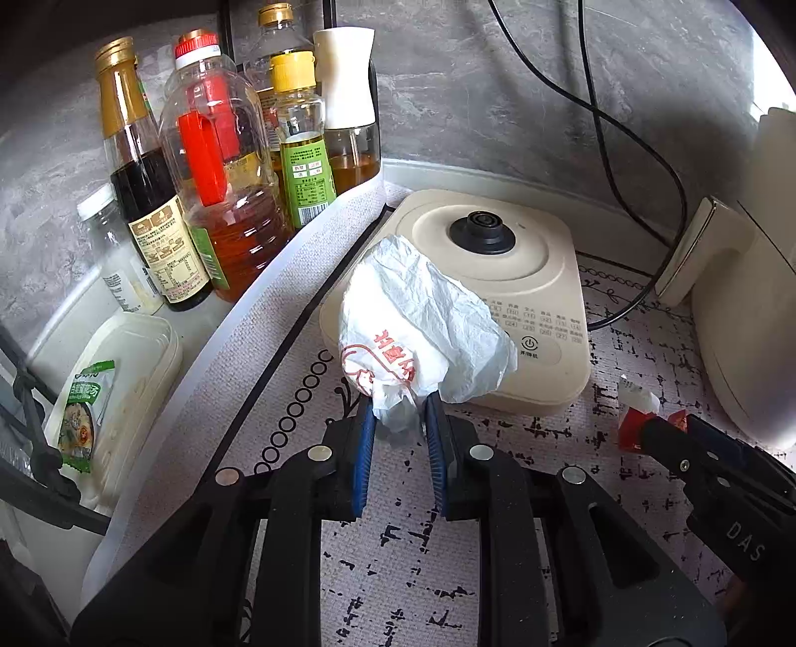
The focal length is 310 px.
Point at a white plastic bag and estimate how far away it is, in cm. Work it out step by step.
Location: (416, 333)
Edges: (359, 261), (460, 401)
Size in pixels = √((460 − 359)² + (401 − 261)²) = 173 px
True size ≈ 6.4 cm
Depth = focal length × true size / size in pixels = 310 × 6.4 / 173 = 11.5 cm
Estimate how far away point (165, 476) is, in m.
0.12
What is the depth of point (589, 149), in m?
0.23
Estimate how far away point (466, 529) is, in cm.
12.3
